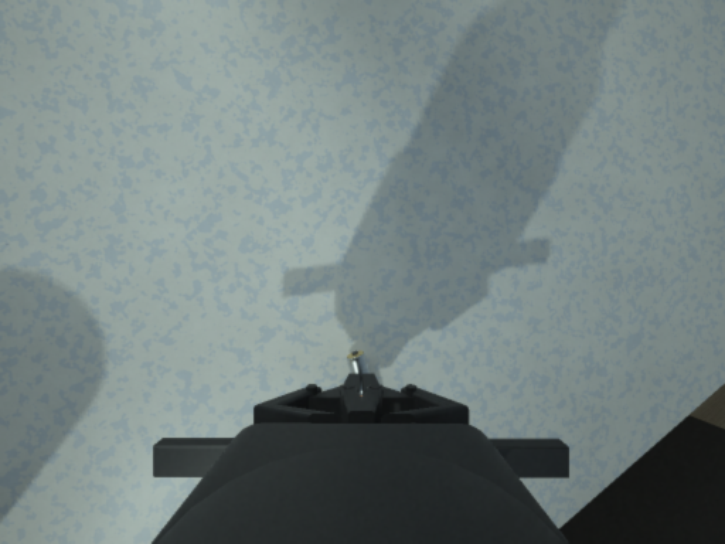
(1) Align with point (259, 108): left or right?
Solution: left
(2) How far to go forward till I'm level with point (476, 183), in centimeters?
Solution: 2.9 centimeters
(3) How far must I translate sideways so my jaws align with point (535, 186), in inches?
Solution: right 4.3 inches
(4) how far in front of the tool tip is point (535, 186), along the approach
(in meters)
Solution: 0.035 meters
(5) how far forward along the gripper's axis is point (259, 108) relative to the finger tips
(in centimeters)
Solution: 0.9 centimeters
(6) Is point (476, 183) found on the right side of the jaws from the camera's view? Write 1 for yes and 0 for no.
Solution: 1
